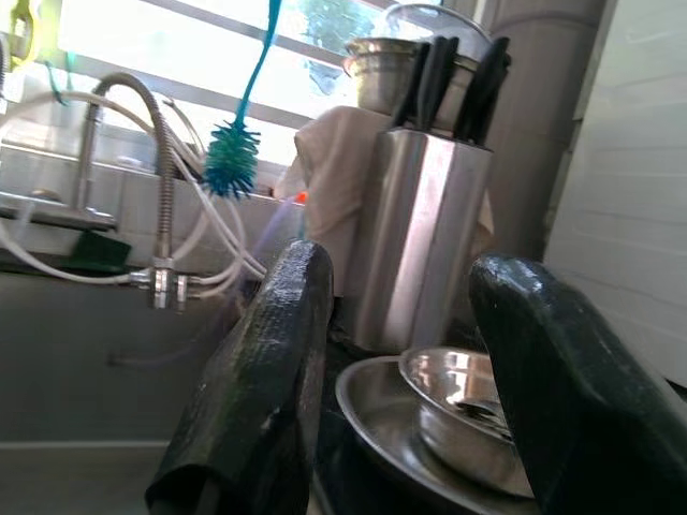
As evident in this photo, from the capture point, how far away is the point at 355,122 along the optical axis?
1.639ft

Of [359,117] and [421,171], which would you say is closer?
[421,171]

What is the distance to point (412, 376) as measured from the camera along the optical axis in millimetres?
294

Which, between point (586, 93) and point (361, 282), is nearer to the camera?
point (361, 282)

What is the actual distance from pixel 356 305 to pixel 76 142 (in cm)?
41.9

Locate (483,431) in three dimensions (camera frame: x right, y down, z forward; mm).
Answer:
(74, 98, 226)

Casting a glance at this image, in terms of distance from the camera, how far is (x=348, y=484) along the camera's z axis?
0.230 meters

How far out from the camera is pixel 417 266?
16.52 inches

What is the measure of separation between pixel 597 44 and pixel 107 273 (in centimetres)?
76.2

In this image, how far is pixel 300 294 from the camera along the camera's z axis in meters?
0.070

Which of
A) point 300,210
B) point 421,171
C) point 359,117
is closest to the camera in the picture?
point 421,171

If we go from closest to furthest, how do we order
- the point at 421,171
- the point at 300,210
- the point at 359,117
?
the point at 421,171, the point at 359,117, the point at 300,210

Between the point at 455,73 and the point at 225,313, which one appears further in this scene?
the point at 225,313

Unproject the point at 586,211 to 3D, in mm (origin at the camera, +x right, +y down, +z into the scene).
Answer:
(325, -47, 572)

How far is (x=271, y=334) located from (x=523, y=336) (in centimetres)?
4.3

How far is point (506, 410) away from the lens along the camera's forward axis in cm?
8.2

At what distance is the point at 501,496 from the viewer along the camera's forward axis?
0.765 feet

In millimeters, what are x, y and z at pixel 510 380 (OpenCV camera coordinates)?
(31, 25, 79)

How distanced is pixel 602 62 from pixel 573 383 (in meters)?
0.683

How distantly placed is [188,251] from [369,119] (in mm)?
288

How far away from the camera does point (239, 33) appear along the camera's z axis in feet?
2.008

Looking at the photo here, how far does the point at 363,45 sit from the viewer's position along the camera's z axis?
53.6 cm

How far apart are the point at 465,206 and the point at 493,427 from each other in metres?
0.216
